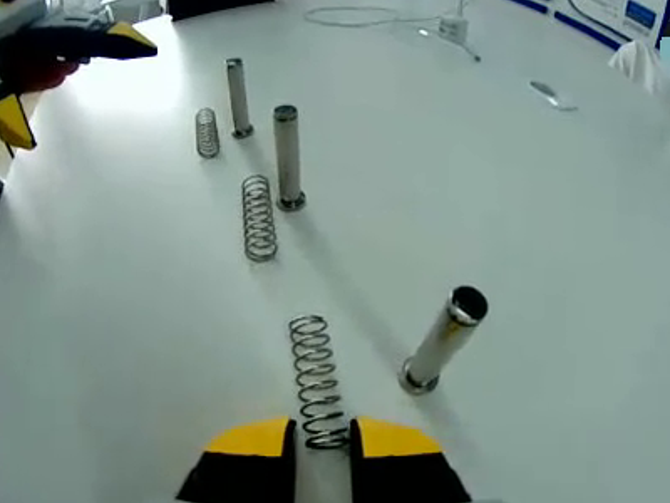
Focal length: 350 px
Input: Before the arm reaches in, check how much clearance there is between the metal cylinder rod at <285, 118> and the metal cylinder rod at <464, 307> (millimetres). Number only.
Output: 103
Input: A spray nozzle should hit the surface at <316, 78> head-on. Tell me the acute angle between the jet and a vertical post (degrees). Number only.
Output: 0
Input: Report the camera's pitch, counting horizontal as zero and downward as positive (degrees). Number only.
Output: 50
